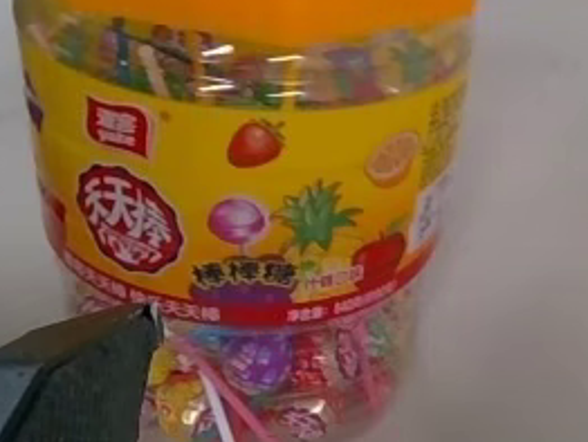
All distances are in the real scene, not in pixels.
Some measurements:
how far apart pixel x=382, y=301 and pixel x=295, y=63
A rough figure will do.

about 4 inches

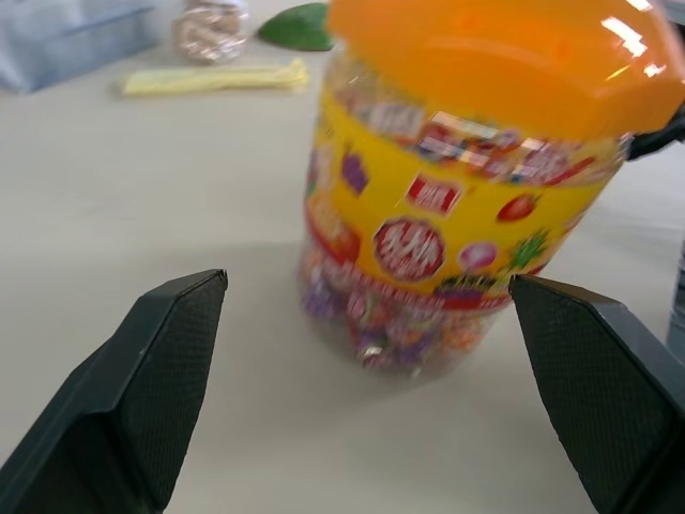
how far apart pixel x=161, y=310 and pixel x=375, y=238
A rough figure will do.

about 4 inches

